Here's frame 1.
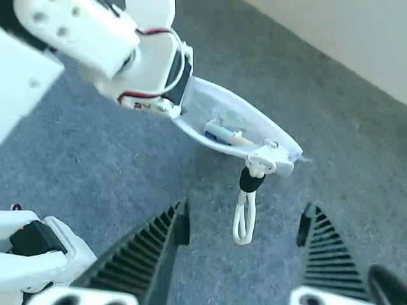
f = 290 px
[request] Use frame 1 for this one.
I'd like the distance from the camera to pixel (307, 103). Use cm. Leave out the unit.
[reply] 47.9
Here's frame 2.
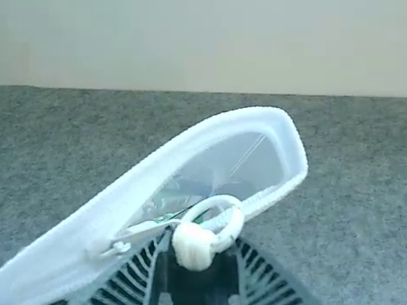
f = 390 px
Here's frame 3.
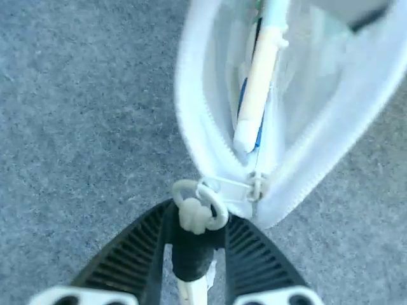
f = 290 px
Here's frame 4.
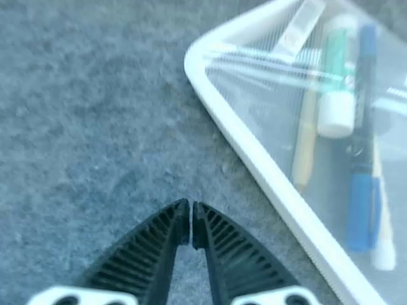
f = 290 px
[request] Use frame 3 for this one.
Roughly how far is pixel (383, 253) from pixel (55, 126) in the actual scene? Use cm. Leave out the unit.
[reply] 30.5
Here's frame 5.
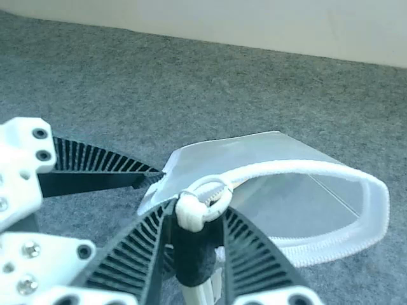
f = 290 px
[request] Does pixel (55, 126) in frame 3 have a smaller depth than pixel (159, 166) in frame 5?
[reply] yes
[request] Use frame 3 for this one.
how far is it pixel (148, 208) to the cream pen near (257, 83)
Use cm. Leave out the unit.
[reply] 15.2
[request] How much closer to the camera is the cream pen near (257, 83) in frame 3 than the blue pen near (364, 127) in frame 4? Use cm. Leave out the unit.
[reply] 6.1
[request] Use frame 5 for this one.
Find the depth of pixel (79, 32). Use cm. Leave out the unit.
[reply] 52.8
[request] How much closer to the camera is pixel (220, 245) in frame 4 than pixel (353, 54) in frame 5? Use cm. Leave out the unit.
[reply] 34.1
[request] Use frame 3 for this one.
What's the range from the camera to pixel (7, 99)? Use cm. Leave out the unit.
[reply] 25.0
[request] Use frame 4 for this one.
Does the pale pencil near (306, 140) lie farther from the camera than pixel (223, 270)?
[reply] yes
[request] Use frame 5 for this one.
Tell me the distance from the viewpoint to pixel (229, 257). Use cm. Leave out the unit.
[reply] 9.0
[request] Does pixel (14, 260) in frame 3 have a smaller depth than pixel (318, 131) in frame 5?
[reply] yes
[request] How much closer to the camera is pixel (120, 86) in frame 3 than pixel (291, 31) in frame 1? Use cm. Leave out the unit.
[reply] 30.2
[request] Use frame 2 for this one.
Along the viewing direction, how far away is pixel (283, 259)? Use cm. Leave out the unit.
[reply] 31.3
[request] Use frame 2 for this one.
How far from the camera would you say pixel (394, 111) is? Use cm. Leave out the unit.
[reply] 44.6
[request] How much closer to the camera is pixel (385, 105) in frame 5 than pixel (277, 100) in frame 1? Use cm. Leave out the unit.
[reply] 9.2
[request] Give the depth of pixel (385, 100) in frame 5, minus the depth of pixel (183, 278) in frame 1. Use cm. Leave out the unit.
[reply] 5.6
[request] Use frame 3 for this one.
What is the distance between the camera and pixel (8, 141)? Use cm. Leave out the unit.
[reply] 23.9
